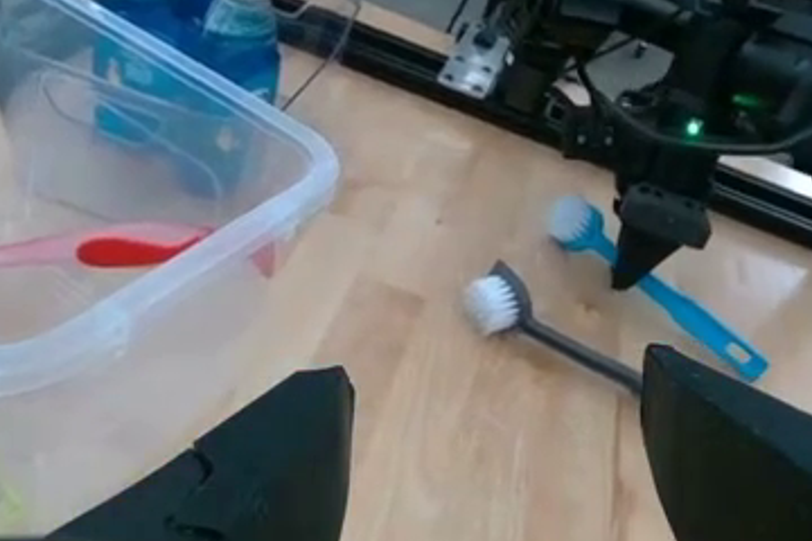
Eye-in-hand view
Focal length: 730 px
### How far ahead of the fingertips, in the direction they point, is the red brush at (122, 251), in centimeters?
22.3

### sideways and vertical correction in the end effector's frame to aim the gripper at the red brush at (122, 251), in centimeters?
left by 15.0; down by 6.2

